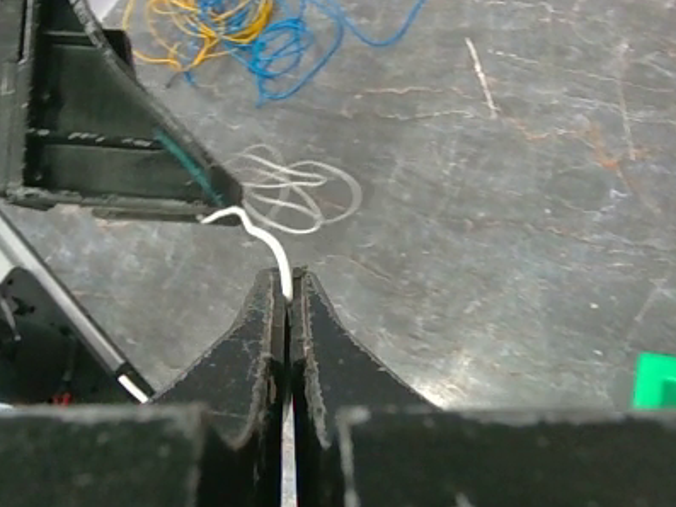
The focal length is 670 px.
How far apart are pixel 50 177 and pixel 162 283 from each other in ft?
0.87

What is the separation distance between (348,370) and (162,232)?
442 millimetres

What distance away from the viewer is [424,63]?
475mm

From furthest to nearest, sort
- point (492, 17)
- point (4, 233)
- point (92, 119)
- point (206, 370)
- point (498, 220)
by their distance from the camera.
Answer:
point (4, 233) → point (492, 17) → point (498, 220) → point (92, 119) → point (206, 370)

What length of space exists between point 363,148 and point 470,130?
75mm

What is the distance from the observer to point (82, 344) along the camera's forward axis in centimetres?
49.2

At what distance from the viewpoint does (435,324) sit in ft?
1.35

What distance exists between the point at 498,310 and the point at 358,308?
8.7 centimetres

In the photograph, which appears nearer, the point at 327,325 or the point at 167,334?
the point at 327,325

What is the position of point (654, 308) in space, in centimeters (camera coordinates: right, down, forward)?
(17.1, 2.9, 37.1)

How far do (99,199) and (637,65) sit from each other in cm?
34.2

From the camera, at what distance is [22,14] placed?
0.767 ft

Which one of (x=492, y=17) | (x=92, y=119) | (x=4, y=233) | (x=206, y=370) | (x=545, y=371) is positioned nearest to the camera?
(x=206, y=370)

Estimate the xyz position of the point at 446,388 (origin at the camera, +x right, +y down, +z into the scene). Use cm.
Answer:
(6.3, 7.8, 39.7)

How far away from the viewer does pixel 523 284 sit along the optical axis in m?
0.40

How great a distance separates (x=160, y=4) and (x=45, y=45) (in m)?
0.41

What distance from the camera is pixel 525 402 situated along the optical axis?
38.0 cm

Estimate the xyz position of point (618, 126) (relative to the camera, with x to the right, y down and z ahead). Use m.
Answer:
(0.170, -0.077, 0.410)

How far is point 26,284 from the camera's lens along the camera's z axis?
0.54 meters

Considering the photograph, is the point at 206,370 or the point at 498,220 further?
the point at 498,220

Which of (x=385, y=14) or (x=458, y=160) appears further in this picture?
(x=385, y=14)

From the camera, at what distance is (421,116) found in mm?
461

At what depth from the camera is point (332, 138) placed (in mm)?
482
